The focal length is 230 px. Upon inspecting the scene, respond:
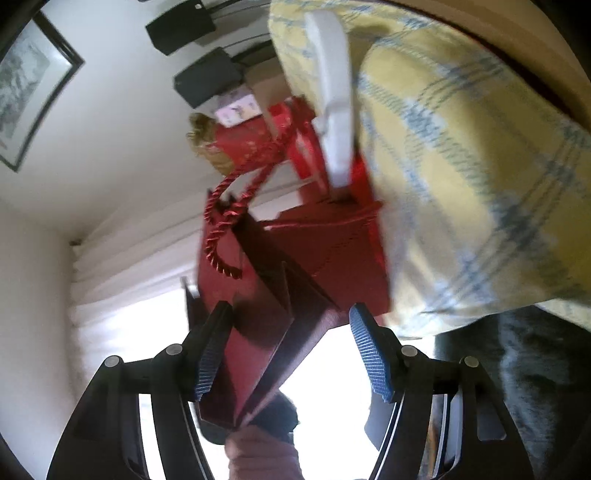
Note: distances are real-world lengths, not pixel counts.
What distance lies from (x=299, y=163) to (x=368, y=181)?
28.87 inches

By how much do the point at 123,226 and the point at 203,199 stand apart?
68.4cm

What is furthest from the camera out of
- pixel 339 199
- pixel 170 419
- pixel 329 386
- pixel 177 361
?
pixel 329 386

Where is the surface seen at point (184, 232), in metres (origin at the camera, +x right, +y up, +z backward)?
(-0.490, 0.038, -0.932)

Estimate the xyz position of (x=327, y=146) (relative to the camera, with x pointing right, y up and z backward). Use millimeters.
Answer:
(23, 66, -151)

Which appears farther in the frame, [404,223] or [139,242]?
[139,242]

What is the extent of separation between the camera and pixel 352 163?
0.161 meters

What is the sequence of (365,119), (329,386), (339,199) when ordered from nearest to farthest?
1. (365,119)
2. (339,199)
3. (329,386)

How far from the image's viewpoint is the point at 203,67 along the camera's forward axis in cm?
58.1

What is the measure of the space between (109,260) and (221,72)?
1.200 m

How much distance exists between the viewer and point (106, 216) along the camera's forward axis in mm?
1251

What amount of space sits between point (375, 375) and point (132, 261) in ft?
4.159

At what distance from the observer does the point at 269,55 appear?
2.412 ft

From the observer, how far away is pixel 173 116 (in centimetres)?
92.8

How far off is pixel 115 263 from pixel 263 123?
43.66 inches

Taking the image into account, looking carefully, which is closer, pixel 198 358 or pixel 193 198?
pixel 198 358

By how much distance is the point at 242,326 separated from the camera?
4.12 inches

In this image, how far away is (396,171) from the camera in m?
0.109

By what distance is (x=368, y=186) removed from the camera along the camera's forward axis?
0.539 feet

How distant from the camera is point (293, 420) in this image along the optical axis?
0.193 m

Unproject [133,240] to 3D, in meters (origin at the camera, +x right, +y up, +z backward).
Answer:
(-0.888, 0.003, -1.034)

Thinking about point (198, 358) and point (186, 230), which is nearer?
point (198, 358)
